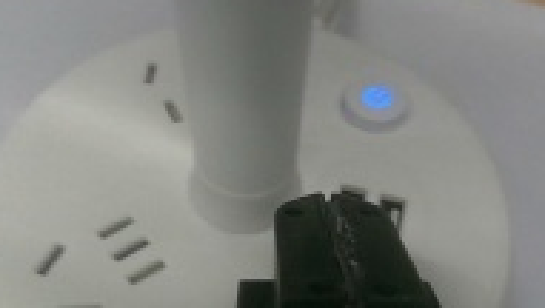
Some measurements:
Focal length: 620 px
From the camera's point of view, which is nearer: the spot at (221, 181) or the spot at (429, 47)? The spot at (221, 181).
Depth of the spot at (189, 161) from the viewer? 14 cm.
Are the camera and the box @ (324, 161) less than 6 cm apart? I can't tell, because I don't see any box.
Give a pixel on a straight stem, and its distance along the optical axis in cm. (243, 32), 9 cm
